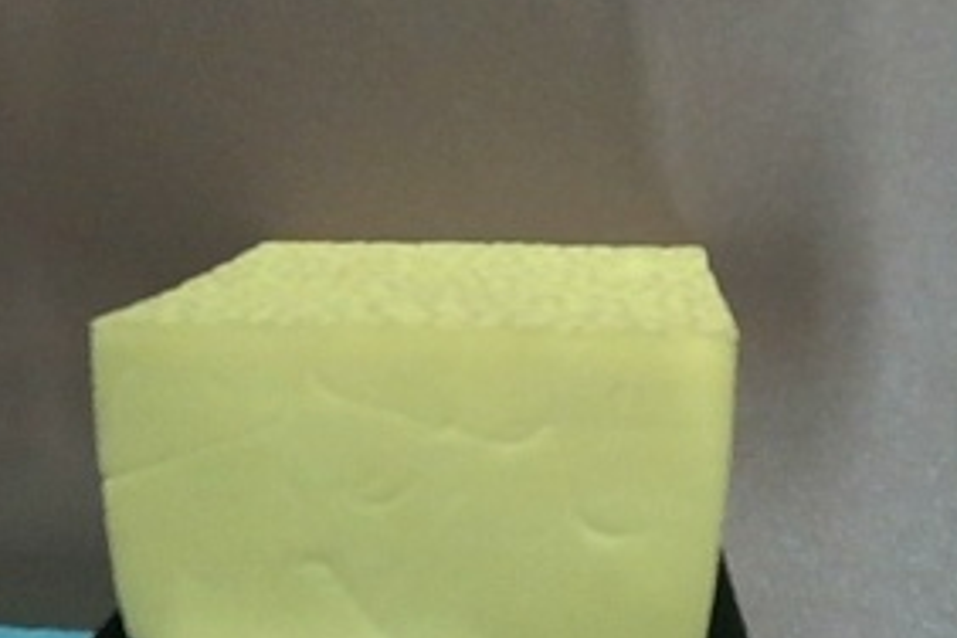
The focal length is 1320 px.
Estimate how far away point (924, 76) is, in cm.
17.0
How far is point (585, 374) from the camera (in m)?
0.115
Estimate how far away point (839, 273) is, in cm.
17.3
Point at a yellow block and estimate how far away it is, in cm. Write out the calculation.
Pixel: (415, 476)
Endpoints: (120, 597), (707, 597)
Apparent size = 707 - 120 = 587 px
Real size ≈ 5.4 cm
Depth = focal length · real size / apparent size = 1320 · 5.4 / 587 = 12.1 cm
